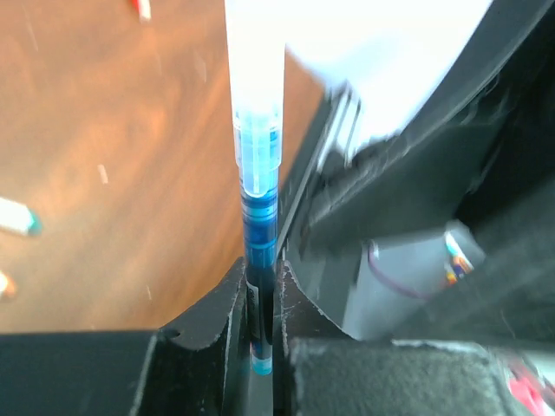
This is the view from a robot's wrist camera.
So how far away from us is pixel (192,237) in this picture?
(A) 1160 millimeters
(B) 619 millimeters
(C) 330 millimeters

C

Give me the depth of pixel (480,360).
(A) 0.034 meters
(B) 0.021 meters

A

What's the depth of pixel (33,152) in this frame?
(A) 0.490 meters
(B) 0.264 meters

B

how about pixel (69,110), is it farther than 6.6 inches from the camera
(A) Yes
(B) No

A

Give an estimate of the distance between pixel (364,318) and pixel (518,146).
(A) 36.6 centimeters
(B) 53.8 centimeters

A

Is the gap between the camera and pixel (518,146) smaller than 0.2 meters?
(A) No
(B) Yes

B

